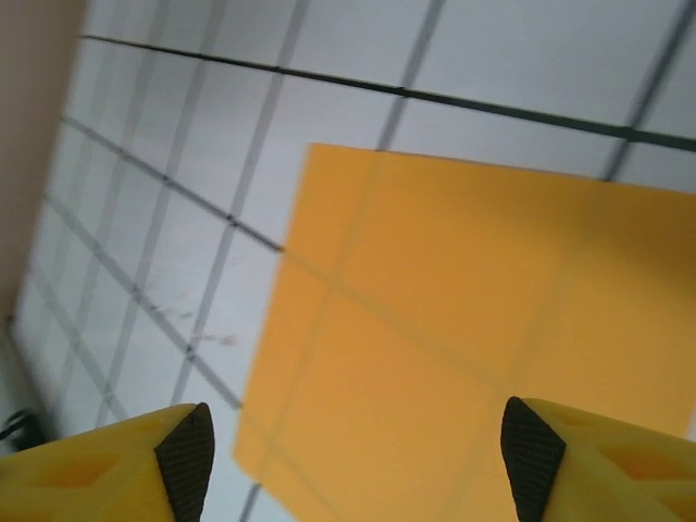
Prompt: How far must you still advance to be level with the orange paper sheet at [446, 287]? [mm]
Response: 91 mm

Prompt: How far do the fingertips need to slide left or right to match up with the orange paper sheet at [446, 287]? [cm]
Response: right 3.9 cm

